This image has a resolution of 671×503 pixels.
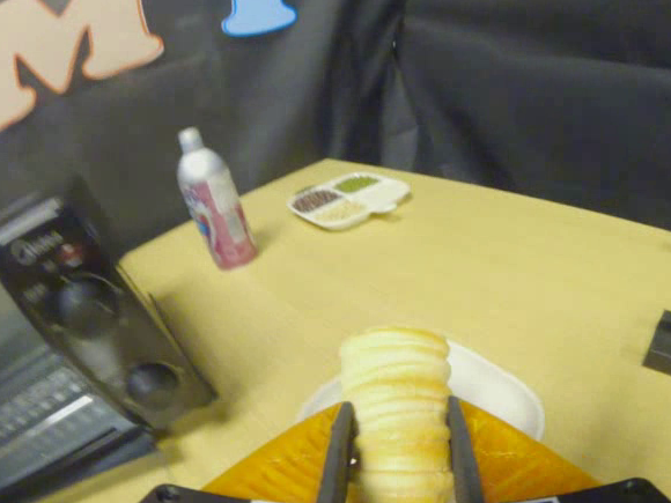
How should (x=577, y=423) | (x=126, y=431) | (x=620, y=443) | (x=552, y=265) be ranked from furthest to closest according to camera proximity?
(x=552, y=265)
(x=126, y=431)
(x=577, y=423)
(x=620, y=443)

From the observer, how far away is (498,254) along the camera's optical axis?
36.7 cm

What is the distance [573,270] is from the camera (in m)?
0.305

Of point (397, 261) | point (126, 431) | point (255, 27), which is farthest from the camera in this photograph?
point (255, 27)

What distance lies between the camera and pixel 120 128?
0.573m

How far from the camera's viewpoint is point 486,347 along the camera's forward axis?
0.868ft

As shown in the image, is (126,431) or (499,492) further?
(126,431)

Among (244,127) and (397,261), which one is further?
(244,127)

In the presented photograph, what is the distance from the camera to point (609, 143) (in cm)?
58.5

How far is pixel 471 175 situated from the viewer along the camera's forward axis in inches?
36.44

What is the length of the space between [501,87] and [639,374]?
0.762 m

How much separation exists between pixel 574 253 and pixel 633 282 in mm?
77

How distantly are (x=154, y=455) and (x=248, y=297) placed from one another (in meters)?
0.235

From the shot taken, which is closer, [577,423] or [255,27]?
[577,423]

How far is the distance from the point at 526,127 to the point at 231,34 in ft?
2.200

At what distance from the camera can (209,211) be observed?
46.0cm

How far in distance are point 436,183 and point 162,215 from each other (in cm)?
51.5

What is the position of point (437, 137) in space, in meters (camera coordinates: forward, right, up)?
(0.925, 0.257, 0.347)

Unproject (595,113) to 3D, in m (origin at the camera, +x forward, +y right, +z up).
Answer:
(0.574, 0.497, 0.325)

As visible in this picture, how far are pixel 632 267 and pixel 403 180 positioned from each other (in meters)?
0.423

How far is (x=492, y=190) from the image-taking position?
507 mm

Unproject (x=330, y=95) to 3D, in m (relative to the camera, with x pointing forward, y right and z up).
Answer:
(0.816, -0.026, 0.415)

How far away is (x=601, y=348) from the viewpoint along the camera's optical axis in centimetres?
22.0
